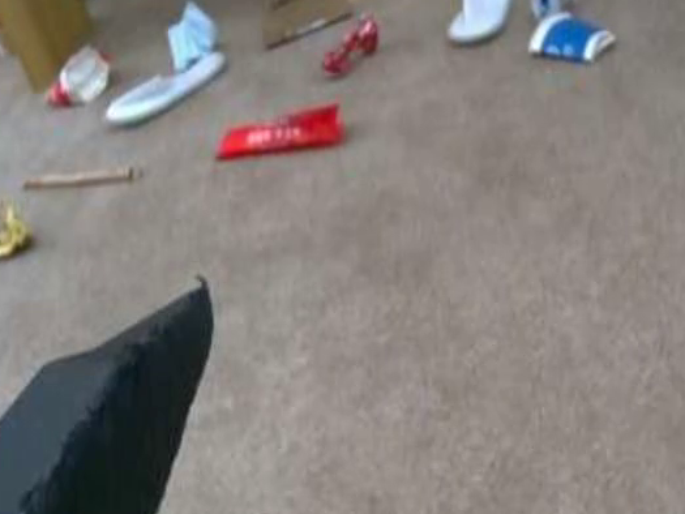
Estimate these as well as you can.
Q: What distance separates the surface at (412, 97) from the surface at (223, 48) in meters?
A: About 0.58 m, straight-line.
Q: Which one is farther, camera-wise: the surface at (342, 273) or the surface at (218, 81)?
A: That's the surface at (218, 81).
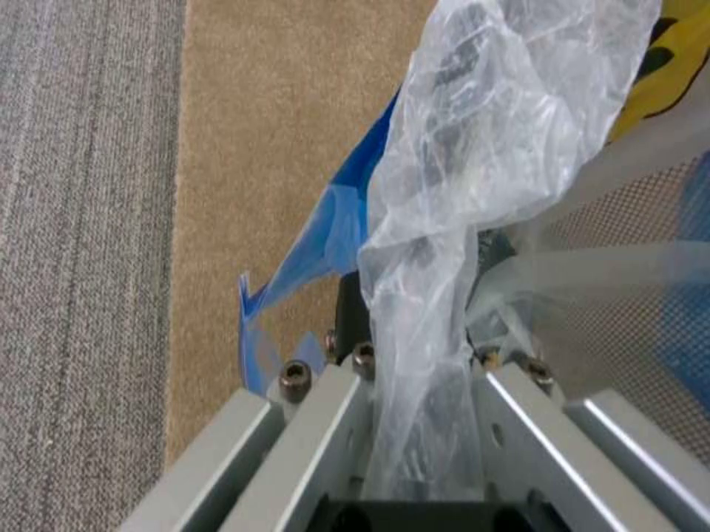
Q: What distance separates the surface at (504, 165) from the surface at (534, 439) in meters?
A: About 0.05 m, straight-line.
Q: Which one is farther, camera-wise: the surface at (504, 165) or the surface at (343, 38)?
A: That's the surface at (343, 38).
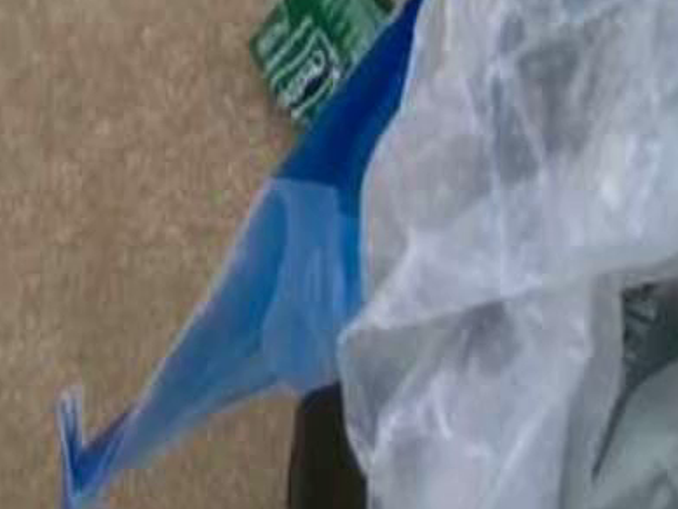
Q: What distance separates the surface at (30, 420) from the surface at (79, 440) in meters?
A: About 0.02 m, straight-line.
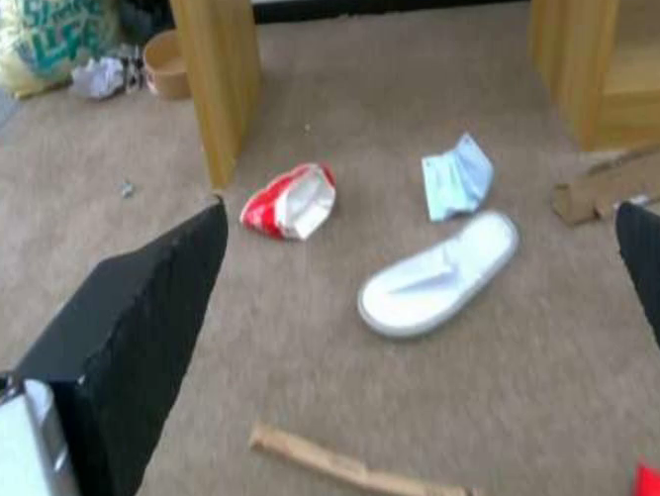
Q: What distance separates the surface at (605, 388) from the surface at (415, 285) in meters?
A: About 0.25 m, straight-line.
